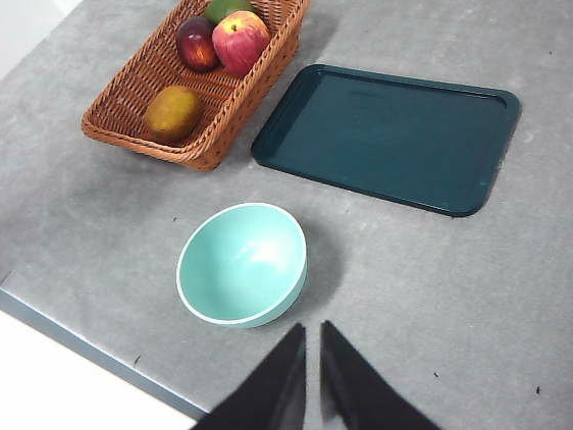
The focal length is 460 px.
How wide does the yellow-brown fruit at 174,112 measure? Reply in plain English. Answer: Edge to edge, the yellow-brown fruit at 174,112 spans 7.3 centimeters.
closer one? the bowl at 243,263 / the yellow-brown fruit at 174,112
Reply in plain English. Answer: Between the bowl at 243,263 and the yellow-brown fruit at 174,112, the one more in the foreground is the bowl.
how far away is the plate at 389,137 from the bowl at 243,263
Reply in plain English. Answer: distance from the bowl at 243,263 to the plate at 389,137 is roughly 21.0 centimeters
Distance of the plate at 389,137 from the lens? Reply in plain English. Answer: From the viewpoint of this photo, the plate at 389,137 is 50.4 centimeters away.
